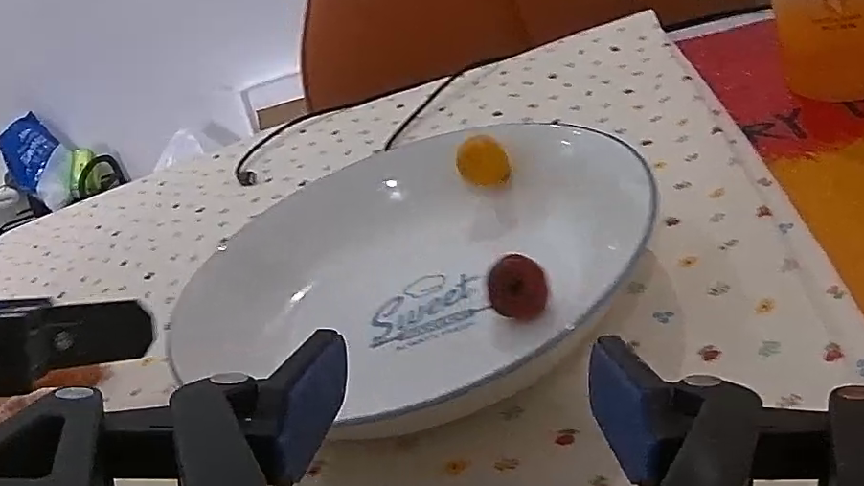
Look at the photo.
- Along the camera's axes, how far is it from the white plate at pixel column 382, row 254 to the dark red fruit at pixel column 515, row 285 in each of left/right, up/down and forward/back?
- Right: 5.9cm / down: 0.3cm / back: 8.3cm
- Would the robot find the dark red fruit at pixel column 515, row 285 too wide for its fingers, which open to 4cm?
- No
